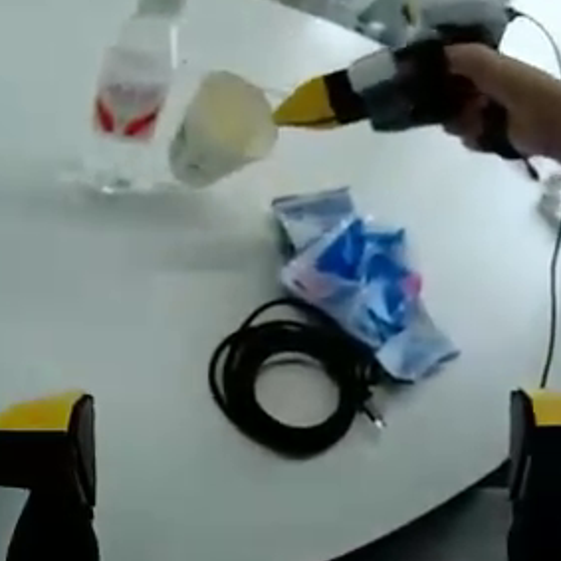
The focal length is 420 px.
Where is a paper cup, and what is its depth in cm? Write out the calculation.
Location: (228, 131)
Opposite edges: (185, 117), (261, 155)
Size in the image = √((261 - 185)² + (155 - 117)²) = 85 px
True size ≈ 6.3 cm
Depth = focal length × true size / size in the image = 420 × 6.3 / 85 = 31.1 cm
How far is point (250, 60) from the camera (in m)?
0.68
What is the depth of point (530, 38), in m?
2.27
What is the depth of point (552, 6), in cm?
210.9
